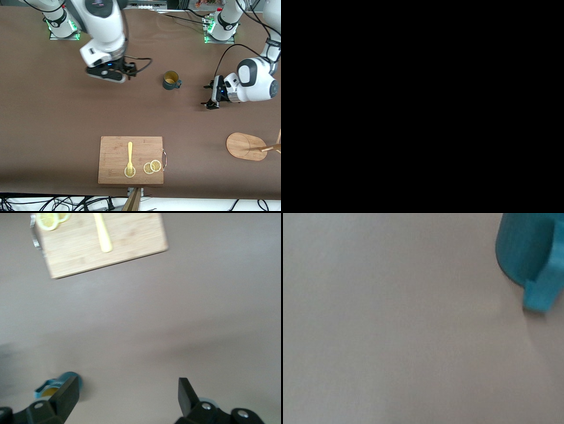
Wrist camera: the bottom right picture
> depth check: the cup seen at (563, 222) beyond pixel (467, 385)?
No
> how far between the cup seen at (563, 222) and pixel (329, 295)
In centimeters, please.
16.9
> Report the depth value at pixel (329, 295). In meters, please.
0.280
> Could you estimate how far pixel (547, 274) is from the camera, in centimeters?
21.7
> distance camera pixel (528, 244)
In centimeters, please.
24.1
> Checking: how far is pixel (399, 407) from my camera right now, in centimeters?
24.3
